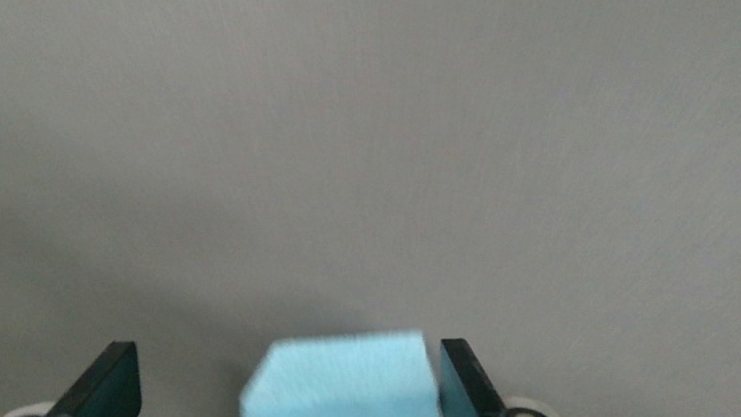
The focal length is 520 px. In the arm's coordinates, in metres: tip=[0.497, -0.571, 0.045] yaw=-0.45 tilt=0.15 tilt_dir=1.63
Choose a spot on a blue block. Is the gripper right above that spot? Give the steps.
Blue block: at (339, 412)
Where the gripper would land: (303, 345)
Offset right in the picture ≈ 0.013 m
Offset up in the picture ≈ -0.020 m
Picture right, in the arm's axes = (cos(yaw), sin(yaw)) = (cos(-0.45), sin(-0.45)) = (0.900, -0.435)
Picture up, in the arm's axes = (-sin(yaw), cos(yaw)) = (0.435, 0.900)
Move = offset right × picture right + offset up × picture up = 0.013 × (0.900, -0.435) + (-0.020) × (0.435, 0.900) = (0.003, -0.024) m
Target = tip + move = (0.497, -0.571) + (0.003, -0.024) = (0.500, -0.595) m
Length of the move = √(0.003² + (-0.024)²) = 0.024 m
Lined up (within 0.02 m)? 0.024 ≥ 0.02, so no
